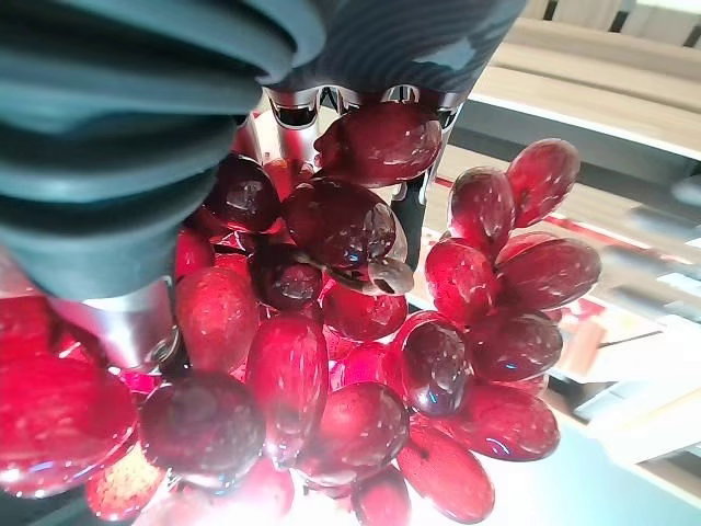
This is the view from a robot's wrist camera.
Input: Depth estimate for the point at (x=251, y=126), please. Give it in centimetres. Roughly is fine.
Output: 11
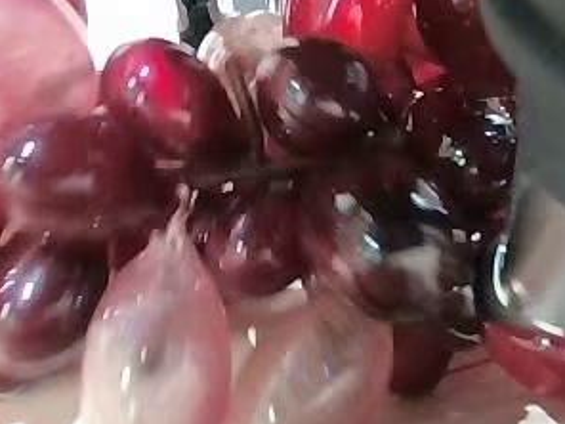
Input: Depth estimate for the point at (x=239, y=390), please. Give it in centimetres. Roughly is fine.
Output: 9
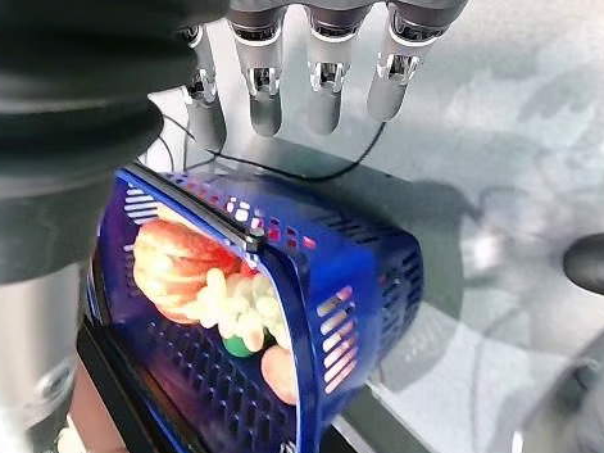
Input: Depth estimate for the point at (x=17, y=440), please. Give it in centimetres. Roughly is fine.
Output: 7
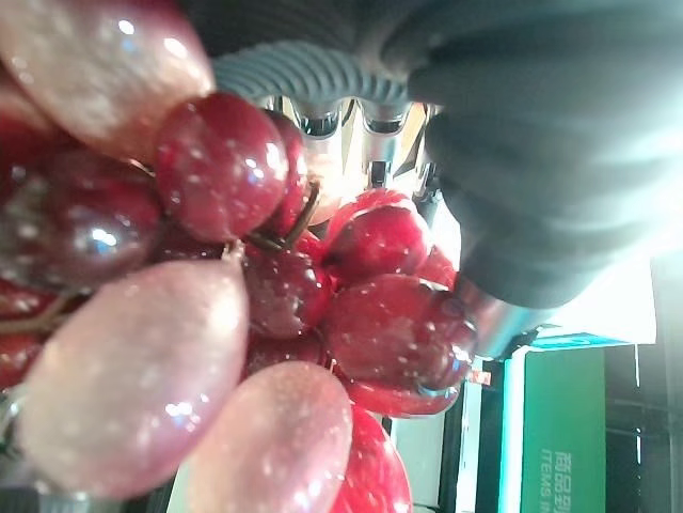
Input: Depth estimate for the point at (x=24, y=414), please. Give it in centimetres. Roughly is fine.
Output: 6
